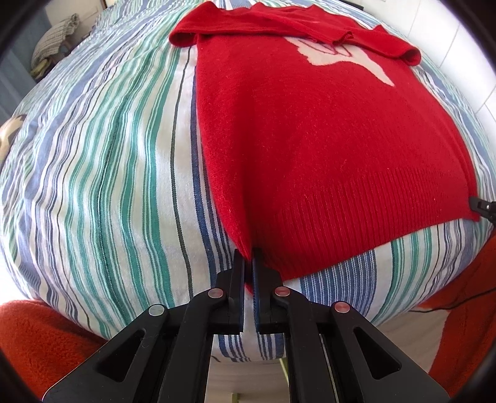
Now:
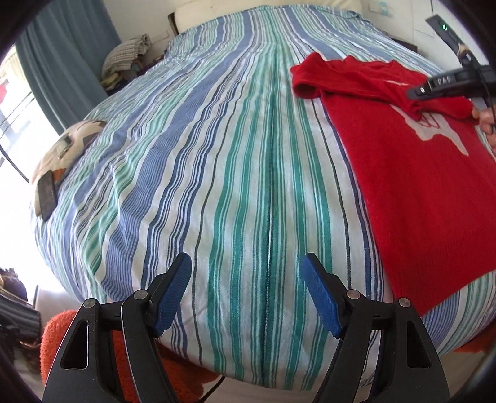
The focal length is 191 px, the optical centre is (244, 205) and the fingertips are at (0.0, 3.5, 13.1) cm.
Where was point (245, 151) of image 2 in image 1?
[104, 112]
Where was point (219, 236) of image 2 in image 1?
[71, 201]
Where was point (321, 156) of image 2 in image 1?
[170, 98]
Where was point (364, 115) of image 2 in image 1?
[238, 48]
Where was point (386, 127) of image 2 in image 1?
[263, 55]
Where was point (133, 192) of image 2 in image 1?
[32, 177]
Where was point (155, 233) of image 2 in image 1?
[38, 209]
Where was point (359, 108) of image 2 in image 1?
[236, 43]
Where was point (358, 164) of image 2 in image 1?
[202, 97]
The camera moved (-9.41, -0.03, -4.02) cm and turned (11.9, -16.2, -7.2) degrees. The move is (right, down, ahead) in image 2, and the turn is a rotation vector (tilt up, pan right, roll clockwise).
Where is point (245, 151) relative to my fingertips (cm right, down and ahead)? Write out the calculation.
In image 1: (104, 112)
Lens distortion: too large to triangulate
Depth by eye ≈ 20.4 cm
Right of the camera ≈ 0.1 cm
Down from the camera ≈ -6.0 cm
Offset = (right, down, depth) - fingertips = (0.1, -6.0, 20.4) - (0.0, 3.5, 13.1) = (0.1, -9.5, 7.3) cm
Between the fingers? no
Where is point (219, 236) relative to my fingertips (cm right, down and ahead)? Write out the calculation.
In image 1: (71, 201)
Lens distortion: too large to triangulate
Depth by eye ≈ 15.6 cm
Right of the camera = (x - centre x) · depth / focal length = (219 - 244) · 15.6 / 191 = -2.0 cm
Down from the camera = (y - centre y) · depth / focal length = (236 - 205) · 15.6 / 191 = 2.5 cm
Offset = (right, down, depth) - fingertips = (-2.0, 2.5, 15.6) - (0.0, 3.5, 13.1) = (-2.0, -1.0, 2.5) cm
Between the fingers? no
